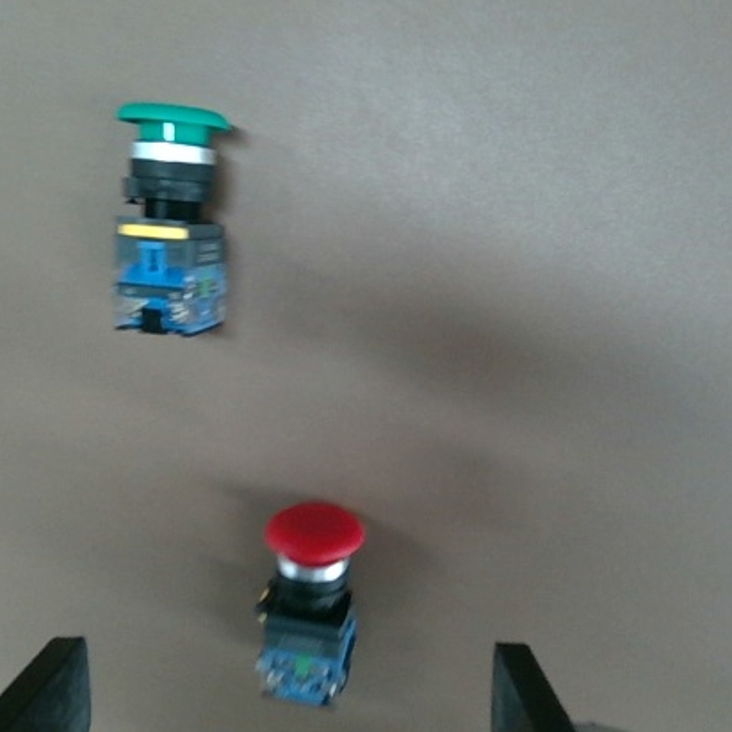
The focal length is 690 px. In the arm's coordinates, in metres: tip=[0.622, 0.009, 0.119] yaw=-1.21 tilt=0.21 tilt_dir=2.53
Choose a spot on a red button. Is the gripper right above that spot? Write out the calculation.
Red button: pixel (316, 531)
Spot straight below the gripper: (366, 483)
Gap right in the image ≈ -0.018 m
Gap up in the image ≈ -0.013 m
Image right, in the arm's axes = (cos(yaw), sin(yaw)) = (cos(-1.21), sin(-1.21)) = (0.353, -0.936)
Image up, in the arm's axes = (-sin(yaw), cos(yaw)) = (0.936, 0.353)
Move = gap right * image right + gap up * image up = -0.018 * (0.353, -0.936) + (-0.013) * (0.936, 0.353) = (-0.019, 0.012) m
Goal = tip + move = (0.622, 0.009) + (-0.019, 0.012) = (0.603, 0.021) m
Distance to move = sqrt((-0.019)^2 + 0.012^2) = 0.022 m
Lined up (within 0.02 m)? 0.022 >= 0.02, so no
